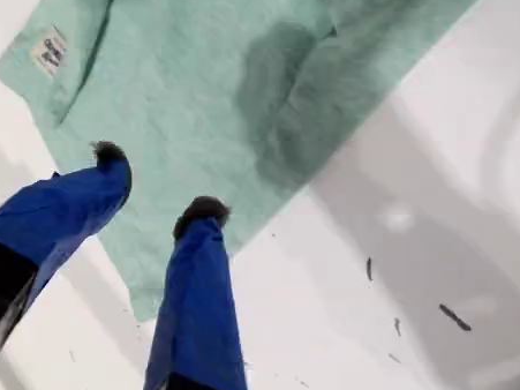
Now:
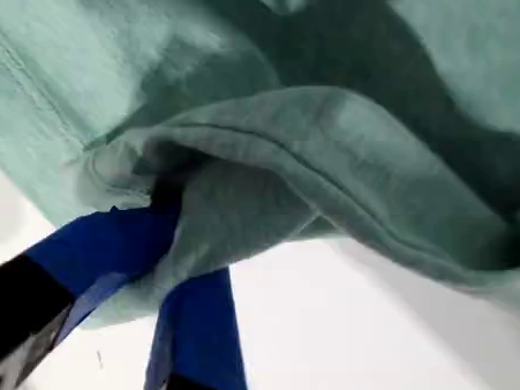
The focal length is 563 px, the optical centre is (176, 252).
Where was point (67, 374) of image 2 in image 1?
[54, 378]
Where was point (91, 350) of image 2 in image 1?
[68, 349]
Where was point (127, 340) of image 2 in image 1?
[90, 331]
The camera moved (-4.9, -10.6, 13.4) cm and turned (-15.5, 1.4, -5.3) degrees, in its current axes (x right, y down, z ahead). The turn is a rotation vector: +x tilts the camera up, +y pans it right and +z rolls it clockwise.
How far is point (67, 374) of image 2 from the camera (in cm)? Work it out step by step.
In image 1: (54, 378)
Lens distortion: small
Without the rotation = (54, 378) rotated by (15.5, -1.4, 5.3) degrees = (38, 212)
Shift in y = 212 − 374 = -162 px
Pixels from centre = 212 − 252 = -40 px
Depth = (focal length × move down − pixels from centre × move ahead) ÷ shift = (563 × (-10.6) − (-40) × 13.4) ÷ (-162) = (-5967.8 − (-536)) ÷ (-162) = -5431.8 ÷ (-162) = 33.5 cm
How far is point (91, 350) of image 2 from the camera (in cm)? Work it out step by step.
In image 1: (68, 349)
Lens distortion: small
Without the rotation = (68, 349) rotated by (15.5, -1.4, 5.3) degrees = (53, 185)
Shift in y = 185 − 350 = -165 px
Pixels from centre = 185 − 252 = -67 px
Depth = (focal length × move down − pixels from centre × move ahead) ÷ shift = (563 × (-10.6) − (-67) × 13.4) ÷ (-165) = (-5967.8 − (-897.8)) ÷ (-165) = -5070 ÷ (-165) = 30.7 cm
